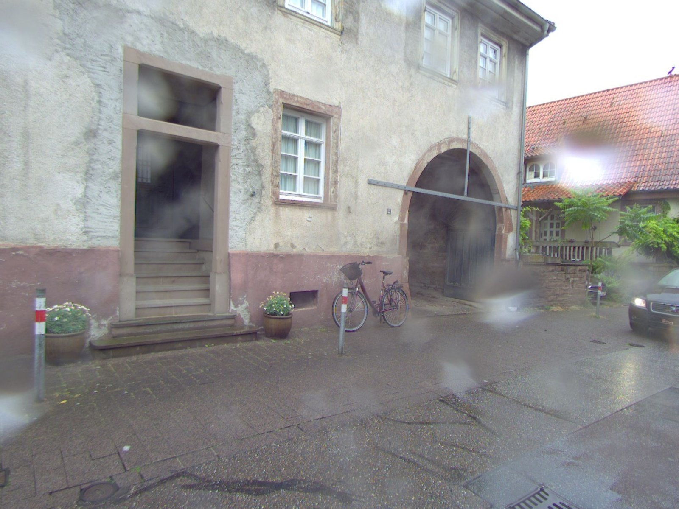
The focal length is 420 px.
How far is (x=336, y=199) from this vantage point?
7.48 meters

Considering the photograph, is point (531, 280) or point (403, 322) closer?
point (403, 322)

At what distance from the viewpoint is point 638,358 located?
861 cm

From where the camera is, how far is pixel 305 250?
23.2 feet

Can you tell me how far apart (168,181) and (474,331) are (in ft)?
19.9

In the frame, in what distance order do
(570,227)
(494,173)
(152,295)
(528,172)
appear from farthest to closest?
(528,172)
(570,227)
(494,173)
(152,295)

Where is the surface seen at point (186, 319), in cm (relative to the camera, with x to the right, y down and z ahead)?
(-211, 86, 565)

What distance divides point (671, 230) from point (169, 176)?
16.6 metres

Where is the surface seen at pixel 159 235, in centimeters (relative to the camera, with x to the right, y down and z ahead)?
(-312, -32, 710)

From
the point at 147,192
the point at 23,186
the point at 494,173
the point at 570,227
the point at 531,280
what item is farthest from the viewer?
the point at 570,227

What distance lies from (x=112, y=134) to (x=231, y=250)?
2118mm

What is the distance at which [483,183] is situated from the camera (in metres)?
11.4

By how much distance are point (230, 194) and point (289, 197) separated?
3.34 feet

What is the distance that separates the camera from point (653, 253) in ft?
52.0

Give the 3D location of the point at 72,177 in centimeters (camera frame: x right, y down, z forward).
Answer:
(-317, -88, 484)

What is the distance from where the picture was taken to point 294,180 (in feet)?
23.4

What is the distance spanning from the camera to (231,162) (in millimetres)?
6140

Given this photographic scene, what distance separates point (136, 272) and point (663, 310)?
9759 millimetres

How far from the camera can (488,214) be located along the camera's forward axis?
11.3 meters

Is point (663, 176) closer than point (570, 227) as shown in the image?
Yes

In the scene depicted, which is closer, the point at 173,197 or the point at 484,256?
the point at 173,197

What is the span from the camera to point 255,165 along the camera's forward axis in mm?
6364

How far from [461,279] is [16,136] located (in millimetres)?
10303
